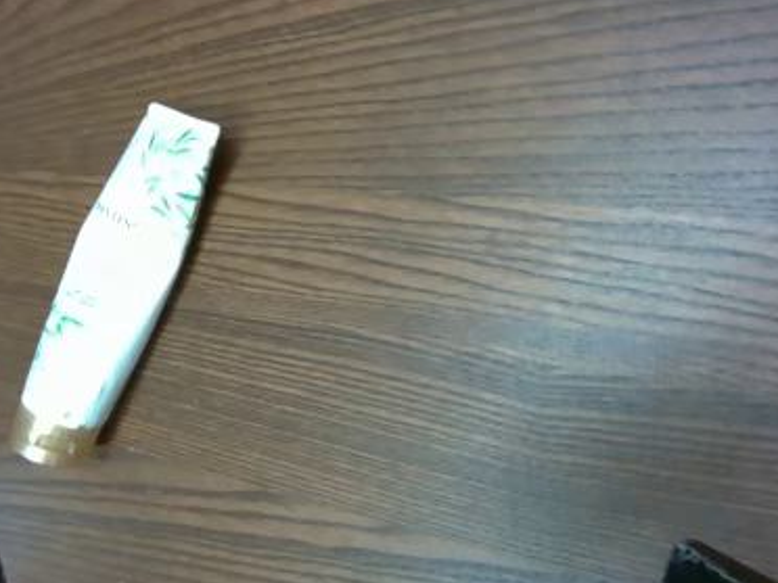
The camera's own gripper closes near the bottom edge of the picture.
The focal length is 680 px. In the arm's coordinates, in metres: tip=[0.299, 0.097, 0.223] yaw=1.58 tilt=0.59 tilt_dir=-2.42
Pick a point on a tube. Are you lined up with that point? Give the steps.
Tube: pixel (132, 241)
Spot straight below the gripper: (538, 410)
Offset right in the picture ≈ -0.211 m
Offset up in the picture ≈ 0.085 m
Picture right, in the arm's axes = (cos(yaw), sin(yaw)) = (cos(1.58), sin(1.58)) = (-0.009, 1.000)
Picture up, in the arm's axes = (-sin(yaw), cos(yaw)) = (-1.000, -0.009)
Move = offset right · picture right + offset up · picture up = -0.211 · (-0.009, 1.000) + 0.085 · (-1.000, -0.009) = (-0.083, -0.212) m
Target = tip + move = (0.299, 0.097) + (-0.083, -0.212) = (0.216, -0.115) m
Distance to move = √((-0.083)² + (-0.212)²) = 0.228 m
Lined up (within 0.02 m)? 0.228 ≥ 0.02, so no
